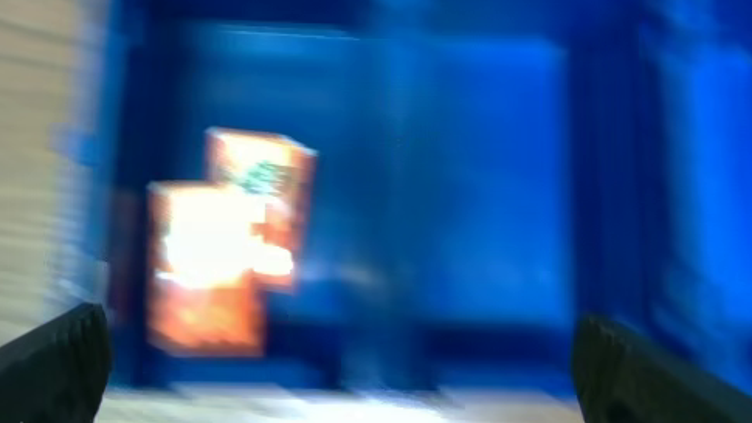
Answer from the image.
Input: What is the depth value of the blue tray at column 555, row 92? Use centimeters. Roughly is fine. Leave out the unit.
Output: 24
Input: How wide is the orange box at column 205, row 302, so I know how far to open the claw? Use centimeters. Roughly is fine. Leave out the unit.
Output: 4
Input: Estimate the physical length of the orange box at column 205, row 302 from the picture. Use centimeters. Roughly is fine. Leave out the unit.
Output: 7
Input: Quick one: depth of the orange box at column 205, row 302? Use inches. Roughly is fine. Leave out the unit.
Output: 8
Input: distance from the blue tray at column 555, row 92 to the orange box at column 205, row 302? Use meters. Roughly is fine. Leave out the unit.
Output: 0.19
